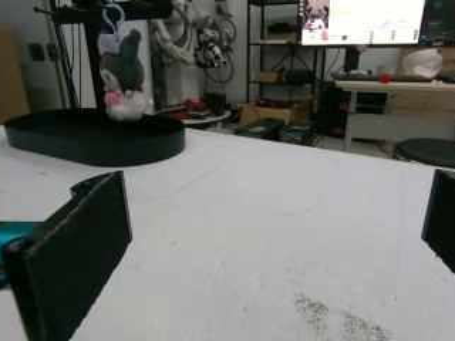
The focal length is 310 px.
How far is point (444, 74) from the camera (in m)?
1.485
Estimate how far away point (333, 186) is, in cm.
32.2
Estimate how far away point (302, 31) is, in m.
1.634
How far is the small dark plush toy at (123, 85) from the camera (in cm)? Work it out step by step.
Real span ≈ 10.1 cm
Edge pixels: (119, 46), (127, 119)
Span in the image = √((127 − 119)² + (119 − 46)²) = 73 px
Distance from the camera = focal length × real span ÷ span in the image = 310 × 10.1 ÷ 73 = 42.9 cm
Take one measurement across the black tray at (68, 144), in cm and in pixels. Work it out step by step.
Real span ≈ 25.1 cm
Edge pixels: (5, 131), (184, 142)
Span in the image = √((184 − 5)² + (142 − 131)²) = 179 px
